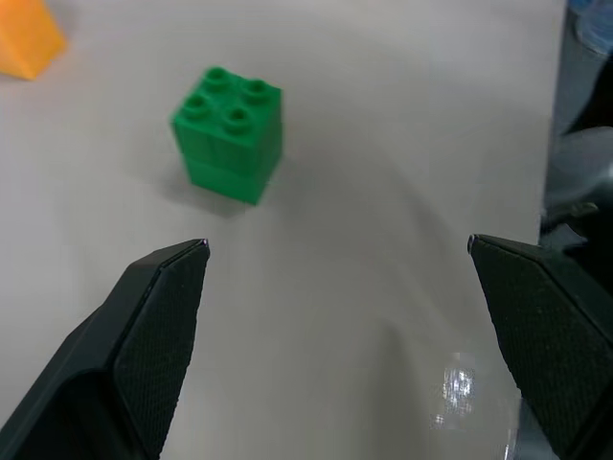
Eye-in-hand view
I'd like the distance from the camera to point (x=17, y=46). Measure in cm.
It's about 17.7 centimeters away.
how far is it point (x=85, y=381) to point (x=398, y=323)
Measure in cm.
roughly 11.8 centimeters
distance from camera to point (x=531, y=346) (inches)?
I'd say 2.9 inches.
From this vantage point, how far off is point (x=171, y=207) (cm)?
Maybe 16.5 centimeters.
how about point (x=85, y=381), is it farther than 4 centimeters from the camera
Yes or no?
yes
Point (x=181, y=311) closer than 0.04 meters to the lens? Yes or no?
no
